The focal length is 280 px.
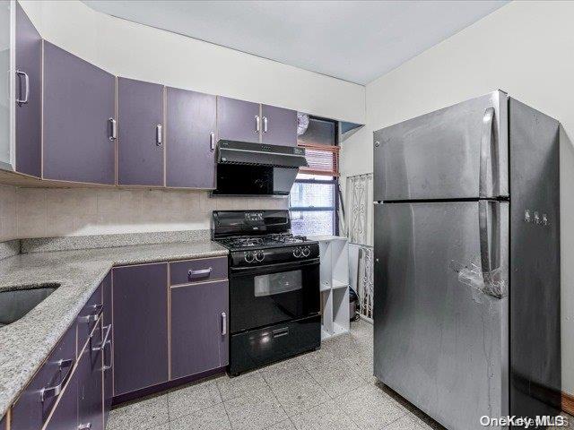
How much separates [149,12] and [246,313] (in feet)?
7.87

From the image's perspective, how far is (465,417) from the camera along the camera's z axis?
4.54 ft

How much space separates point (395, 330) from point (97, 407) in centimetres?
165

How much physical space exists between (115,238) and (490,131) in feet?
8.33

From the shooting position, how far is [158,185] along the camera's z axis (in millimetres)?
2096

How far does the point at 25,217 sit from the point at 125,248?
66 centimetres

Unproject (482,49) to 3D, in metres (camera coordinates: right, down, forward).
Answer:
(1.52, -1.29, 2.14)

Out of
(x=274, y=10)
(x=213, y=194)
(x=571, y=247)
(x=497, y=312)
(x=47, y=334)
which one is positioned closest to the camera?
(x=47, y=334)

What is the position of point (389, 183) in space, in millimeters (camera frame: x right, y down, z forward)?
(656, -204, 1760)

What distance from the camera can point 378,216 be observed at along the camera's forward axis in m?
1.83

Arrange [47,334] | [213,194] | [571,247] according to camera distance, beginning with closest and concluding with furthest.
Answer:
1. [47,334]
2. [571,247]
3. [213,194]

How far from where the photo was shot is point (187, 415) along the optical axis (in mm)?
1676

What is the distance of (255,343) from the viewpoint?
209 centimetres

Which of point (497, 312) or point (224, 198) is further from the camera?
point (224, 198)

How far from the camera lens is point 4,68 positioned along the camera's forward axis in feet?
3.71

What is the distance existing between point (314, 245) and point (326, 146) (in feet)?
4.84

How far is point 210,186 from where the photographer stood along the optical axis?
229 cm

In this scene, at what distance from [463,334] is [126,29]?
311cm

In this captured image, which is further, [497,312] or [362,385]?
[362,385]

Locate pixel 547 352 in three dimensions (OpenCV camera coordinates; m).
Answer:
(1.48, 0.78, 1.57)

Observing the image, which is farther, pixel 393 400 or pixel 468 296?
pixel 393 400

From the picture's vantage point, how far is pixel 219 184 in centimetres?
242

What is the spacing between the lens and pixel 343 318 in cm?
279
